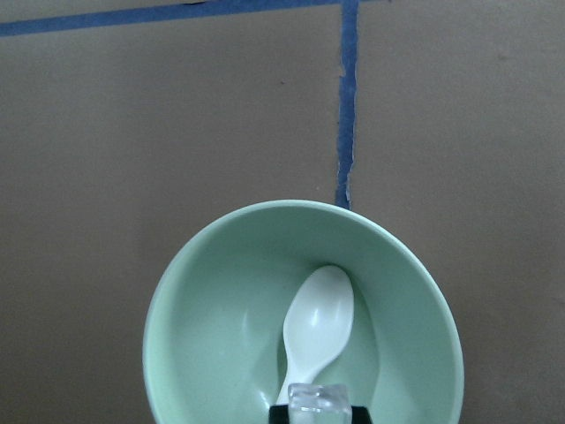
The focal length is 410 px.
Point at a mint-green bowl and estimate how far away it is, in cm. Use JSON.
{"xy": [214, 361], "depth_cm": 21.3}
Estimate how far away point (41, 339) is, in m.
0.257
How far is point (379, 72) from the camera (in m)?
0.221
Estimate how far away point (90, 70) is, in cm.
26.1
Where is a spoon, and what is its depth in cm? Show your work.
Location: (319, 320)
Edges: (283, 332), (348, 338)
Size in the image = √((348 - 283)² + (338 - 332)²) = 65 px
Real size ≈ 3.2 cm
Distance from the camera = focal length · real size / size in the image = 410 · 3.2 / 65 = 20.2 cm
